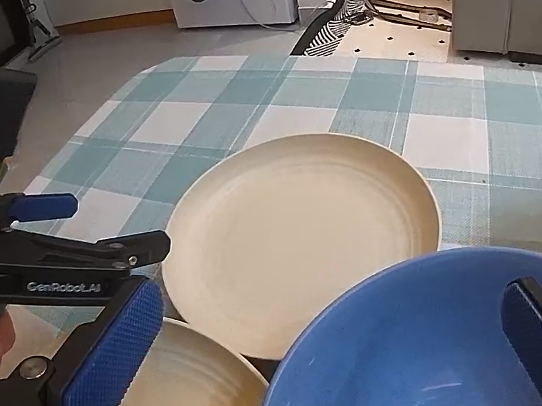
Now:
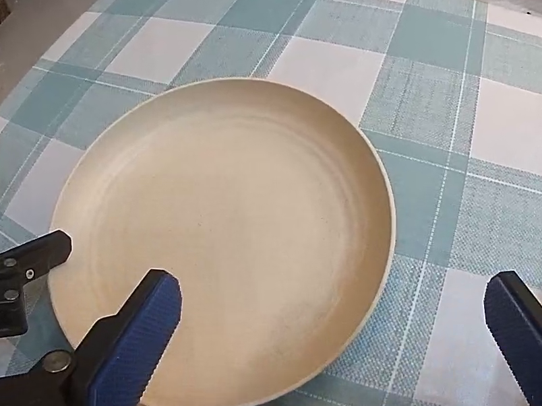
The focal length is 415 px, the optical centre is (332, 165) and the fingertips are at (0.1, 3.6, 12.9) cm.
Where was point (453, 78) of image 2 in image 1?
[388, 117]
